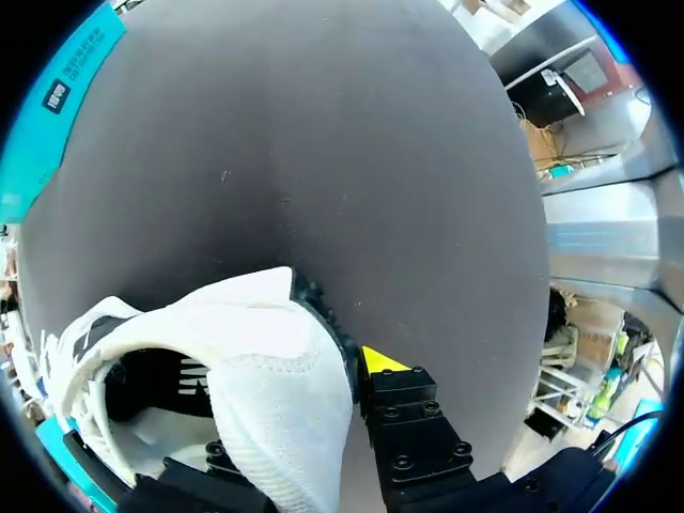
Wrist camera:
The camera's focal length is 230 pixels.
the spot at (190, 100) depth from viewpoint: 13.1 centimetres
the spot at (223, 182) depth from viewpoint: 14.3 centimetres
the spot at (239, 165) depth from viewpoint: 14.4 centimetres
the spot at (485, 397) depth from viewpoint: 19.4 centimetres
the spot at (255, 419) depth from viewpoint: 5.1 centimetres
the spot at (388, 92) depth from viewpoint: 15.8 centimetres
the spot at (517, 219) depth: 18.7 centimetres
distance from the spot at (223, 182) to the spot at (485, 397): 34.5 centimetres
